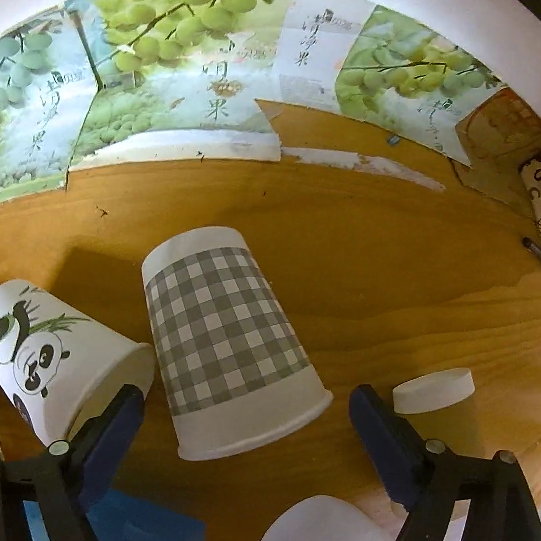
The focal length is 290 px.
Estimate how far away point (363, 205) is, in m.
0.177
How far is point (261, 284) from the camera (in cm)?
11.4
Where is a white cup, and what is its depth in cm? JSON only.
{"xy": [322, 538], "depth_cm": 10.3}
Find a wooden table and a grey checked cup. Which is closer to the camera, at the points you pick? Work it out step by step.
Wooden table: at (383, 259), depth: about 17.4 cm
Grey checked cup: at (226, 343), depth: about 9.7 cm
Depths: 9.7 < 17.4
Closer to the camera: grey checked cup
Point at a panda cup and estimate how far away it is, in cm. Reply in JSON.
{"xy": [53, 352], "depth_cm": 9.0}
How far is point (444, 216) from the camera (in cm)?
18.7
